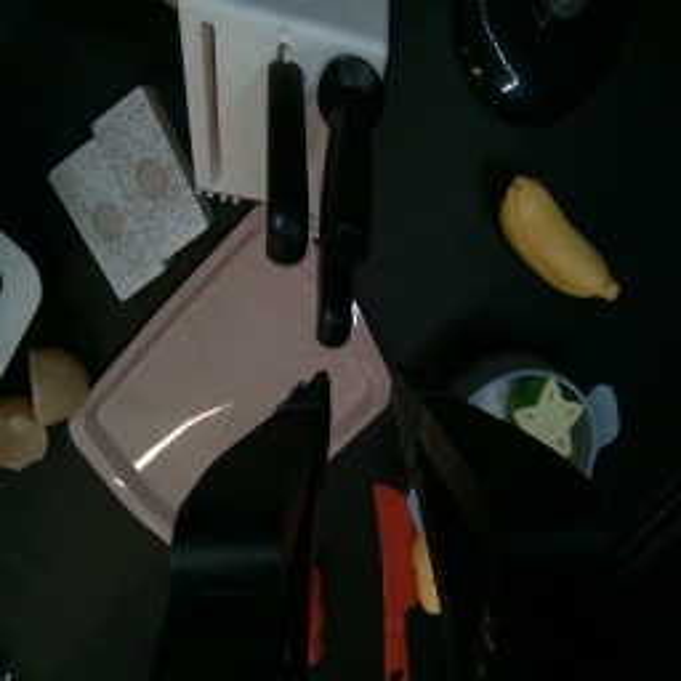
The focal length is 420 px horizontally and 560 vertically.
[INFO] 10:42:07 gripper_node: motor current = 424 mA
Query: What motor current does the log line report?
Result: 424 mA
Query: how far away is the pink tray seen at column 227, row 363 from the camera in this shot
I need it in centimetres.
Result: 31.7 centimeters
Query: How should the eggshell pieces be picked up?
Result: Gently, with a light grip.
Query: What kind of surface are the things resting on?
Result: They are on a plain, dark, nearly black surface.
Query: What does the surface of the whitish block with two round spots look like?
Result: It is covered in a fine, mottled speckle.
